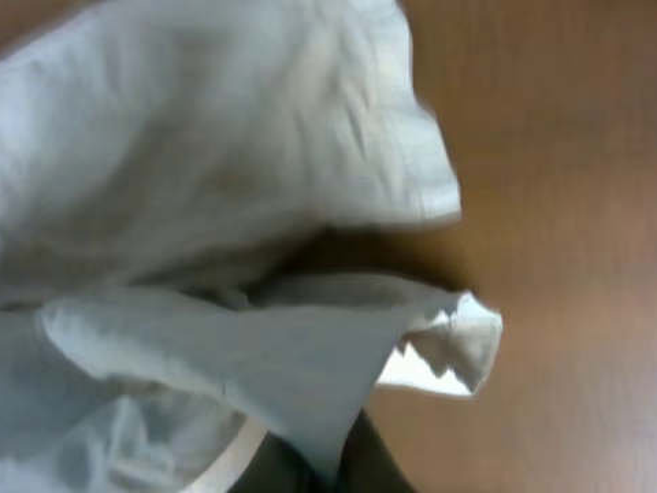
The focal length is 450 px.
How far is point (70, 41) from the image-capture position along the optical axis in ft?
1.173

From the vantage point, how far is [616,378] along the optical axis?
0.837 ft

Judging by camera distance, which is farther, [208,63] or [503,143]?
[208,63]

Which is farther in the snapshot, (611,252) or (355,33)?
(355,33)

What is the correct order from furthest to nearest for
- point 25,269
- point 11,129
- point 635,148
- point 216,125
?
1. point 11,129
2. point 25,269
3. point 216,125
4. point 635,148

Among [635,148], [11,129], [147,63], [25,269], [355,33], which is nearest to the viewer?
[635,148]

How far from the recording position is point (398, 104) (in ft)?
0.888

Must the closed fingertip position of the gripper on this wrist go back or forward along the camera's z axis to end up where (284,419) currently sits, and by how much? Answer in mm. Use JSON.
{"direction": "back", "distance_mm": 21}

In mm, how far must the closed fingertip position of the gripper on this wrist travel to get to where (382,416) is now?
229

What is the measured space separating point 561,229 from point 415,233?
0.279ft

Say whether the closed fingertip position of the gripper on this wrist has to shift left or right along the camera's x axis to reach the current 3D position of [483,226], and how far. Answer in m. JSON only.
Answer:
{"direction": "right", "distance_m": 0.097}

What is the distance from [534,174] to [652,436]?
162 millimetres

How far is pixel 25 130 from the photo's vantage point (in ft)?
1.252

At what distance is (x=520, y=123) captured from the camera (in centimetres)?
26.5

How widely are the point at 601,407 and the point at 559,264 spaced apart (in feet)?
0.282

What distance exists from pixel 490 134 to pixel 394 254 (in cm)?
9.4

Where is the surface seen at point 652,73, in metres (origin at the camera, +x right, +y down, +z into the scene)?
(0.176, -0.094, 0.241)

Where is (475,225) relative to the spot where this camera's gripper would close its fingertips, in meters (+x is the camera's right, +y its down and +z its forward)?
(0.093, -0.048, 0.182)

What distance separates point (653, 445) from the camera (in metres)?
0.251

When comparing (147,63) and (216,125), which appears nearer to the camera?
(216,125)

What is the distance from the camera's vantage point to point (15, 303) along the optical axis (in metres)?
0.356

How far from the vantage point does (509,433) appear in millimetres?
277

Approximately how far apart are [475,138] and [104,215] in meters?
0.271

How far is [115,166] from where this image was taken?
337 millimetres

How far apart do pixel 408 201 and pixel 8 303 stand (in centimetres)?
33.1

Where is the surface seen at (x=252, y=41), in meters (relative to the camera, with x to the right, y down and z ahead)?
(-0.051, -0.138, 0.297)

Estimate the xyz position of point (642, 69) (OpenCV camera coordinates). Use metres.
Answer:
(0.171, -0.097, 0.242)
